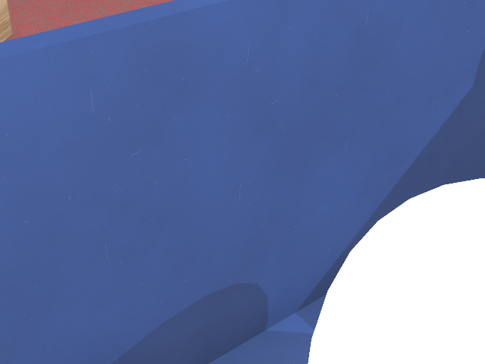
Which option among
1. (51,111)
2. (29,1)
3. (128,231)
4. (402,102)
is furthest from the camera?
(29,1)

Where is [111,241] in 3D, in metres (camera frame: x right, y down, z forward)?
(-0.057, 0.026, 0.299)

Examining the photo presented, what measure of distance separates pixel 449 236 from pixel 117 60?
18.4 cm

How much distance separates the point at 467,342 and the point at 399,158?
0.431 feet

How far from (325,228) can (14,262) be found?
0.634ft

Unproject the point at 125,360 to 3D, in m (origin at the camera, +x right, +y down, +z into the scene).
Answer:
(-0.059, 0.090, 0.347)

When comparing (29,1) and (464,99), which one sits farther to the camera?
(29,1)

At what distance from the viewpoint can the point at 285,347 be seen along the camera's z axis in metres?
0.411

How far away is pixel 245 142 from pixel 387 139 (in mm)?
114

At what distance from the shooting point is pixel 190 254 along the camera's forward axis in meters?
0.338

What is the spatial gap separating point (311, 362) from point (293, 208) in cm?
11.4

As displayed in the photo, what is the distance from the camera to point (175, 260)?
1.092 feet

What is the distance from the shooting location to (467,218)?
13.54 inches

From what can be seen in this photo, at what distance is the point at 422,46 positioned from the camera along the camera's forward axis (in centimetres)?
37.5

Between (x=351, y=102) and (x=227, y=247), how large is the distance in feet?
0.323

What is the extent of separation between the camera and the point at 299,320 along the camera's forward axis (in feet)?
1.407

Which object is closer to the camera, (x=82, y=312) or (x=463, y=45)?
(x=82, y=312)

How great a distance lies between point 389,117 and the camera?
0.390 meters

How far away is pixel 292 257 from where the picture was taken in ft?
1.308

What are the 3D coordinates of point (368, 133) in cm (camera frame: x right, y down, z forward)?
(7.0, -2.7, 38.5)

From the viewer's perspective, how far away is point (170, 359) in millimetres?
372

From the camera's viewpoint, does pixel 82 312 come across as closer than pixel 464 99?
Yes

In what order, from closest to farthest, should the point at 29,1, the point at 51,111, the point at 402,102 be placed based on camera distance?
1. the point at 51,111
2. the point at 402,102
3. the point at 29,1
